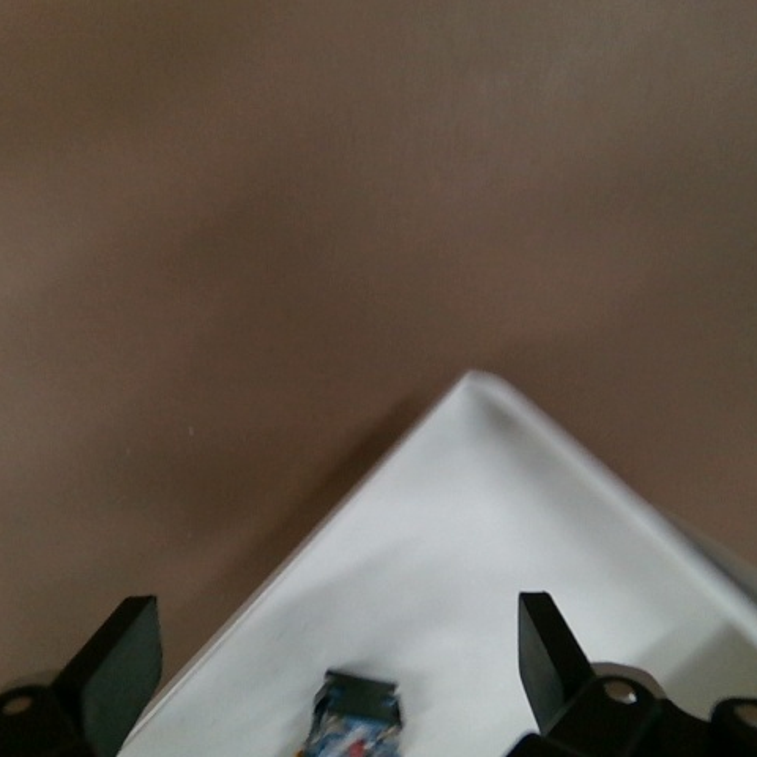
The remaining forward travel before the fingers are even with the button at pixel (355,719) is 9.2 centimeters.
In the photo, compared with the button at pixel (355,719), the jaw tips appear higher.
